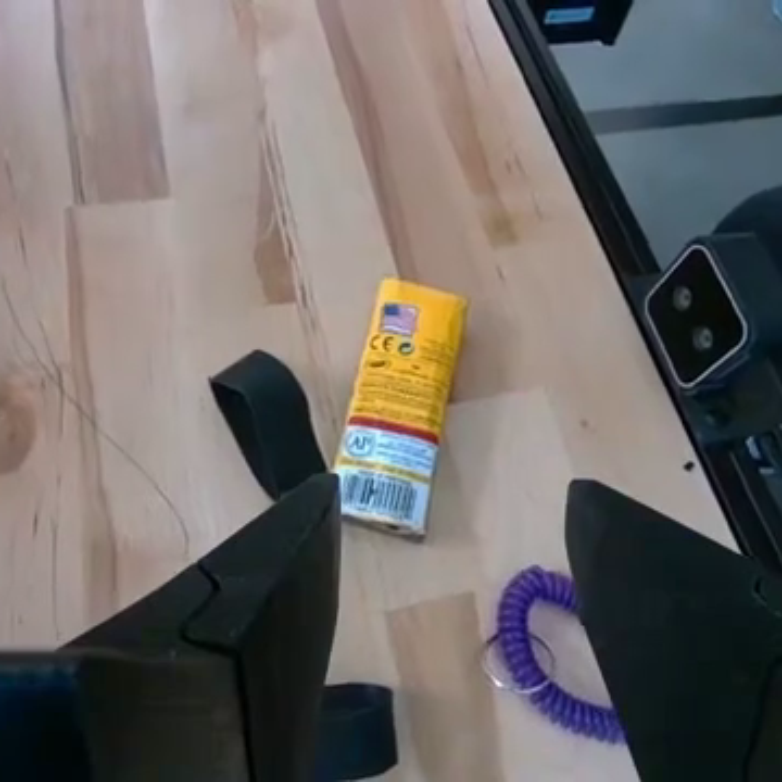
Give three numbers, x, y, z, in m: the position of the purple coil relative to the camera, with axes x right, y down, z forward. (0.053, 0.085, 0.232)
